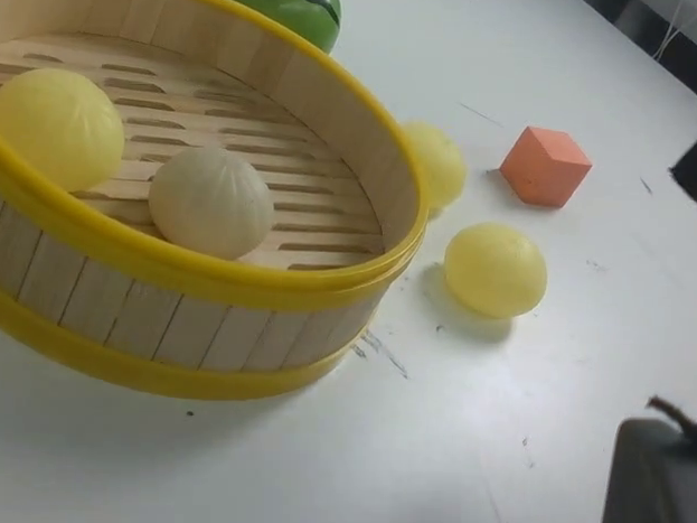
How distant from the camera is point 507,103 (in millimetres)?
774

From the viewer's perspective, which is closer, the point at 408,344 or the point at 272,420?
the point at 272,420

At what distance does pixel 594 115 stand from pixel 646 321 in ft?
0.913

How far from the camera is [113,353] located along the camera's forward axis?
369 mm

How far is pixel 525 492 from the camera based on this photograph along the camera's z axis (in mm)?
439

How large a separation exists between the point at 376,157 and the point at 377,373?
4.41 inches

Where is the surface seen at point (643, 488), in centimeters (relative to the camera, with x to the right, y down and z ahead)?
(3.0, 2.3, 10.4)

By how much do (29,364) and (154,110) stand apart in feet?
0.530

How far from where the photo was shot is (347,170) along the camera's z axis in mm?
516

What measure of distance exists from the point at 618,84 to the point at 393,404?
1.891 ft

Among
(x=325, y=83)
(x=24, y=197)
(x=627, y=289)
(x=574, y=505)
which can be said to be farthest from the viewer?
(x=627, y=289)

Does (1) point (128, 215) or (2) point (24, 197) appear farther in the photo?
(1) point (128, 215)

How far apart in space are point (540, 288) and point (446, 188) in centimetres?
8.4

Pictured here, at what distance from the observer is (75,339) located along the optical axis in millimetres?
365

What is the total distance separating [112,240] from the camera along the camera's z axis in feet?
1.122

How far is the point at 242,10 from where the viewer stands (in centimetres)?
51.5

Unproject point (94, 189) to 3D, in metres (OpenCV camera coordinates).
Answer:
(-0.106, -0.030, 0.414)

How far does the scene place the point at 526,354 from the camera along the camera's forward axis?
1.714ft

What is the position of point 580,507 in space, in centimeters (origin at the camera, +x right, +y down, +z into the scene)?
(10.0, 10.6, 44.8)

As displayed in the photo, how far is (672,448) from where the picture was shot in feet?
0.356

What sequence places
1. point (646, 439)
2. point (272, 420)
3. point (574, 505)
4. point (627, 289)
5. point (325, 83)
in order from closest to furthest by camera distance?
1. point (646, 439)
2. point (272, 420)
3. point (574, 505)
4. point (325, 83)
5. point (627, 289)

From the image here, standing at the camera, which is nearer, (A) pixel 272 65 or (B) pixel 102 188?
(B) pixel 102 188

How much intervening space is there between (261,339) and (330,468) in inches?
2.34
